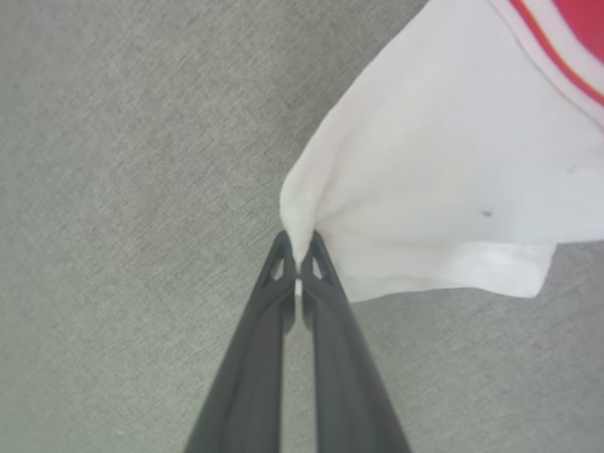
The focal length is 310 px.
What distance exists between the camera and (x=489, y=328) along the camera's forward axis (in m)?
0.146

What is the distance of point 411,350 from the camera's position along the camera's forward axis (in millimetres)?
154

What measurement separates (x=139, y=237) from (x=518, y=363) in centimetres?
20.4

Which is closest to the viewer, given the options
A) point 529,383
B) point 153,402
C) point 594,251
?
point 594,251

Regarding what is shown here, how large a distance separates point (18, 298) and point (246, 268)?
15.5 centimetres

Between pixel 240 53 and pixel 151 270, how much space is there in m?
0.118

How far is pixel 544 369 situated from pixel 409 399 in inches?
2.71

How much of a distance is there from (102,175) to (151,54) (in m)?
0.067

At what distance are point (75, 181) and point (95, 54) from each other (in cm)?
6.7

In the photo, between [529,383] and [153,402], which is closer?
[529,383]

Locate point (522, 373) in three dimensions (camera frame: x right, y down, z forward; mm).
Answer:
(111, 74, 150)

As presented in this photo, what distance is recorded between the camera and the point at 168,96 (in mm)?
147

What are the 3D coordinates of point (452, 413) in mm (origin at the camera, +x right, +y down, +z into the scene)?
(80, 99, 161)

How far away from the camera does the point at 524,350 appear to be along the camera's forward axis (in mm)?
147

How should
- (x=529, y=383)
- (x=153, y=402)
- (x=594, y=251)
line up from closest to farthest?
(x=594, y=251), (x=529, y=383), (x=153, y=402)

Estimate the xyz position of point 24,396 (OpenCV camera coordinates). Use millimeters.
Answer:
(-193, 118, 211)

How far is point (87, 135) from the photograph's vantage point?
0.524 feet

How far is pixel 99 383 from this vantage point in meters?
0.193

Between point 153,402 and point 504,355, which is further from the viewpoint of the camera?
point 153,402

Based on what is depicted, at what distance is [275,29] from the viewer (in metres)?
0.132

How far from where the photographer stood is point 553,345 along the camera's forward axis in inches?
5.69

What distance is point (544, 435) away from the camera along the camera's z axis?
161 mm

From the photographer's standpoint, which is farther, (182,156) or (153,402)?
(153,402)
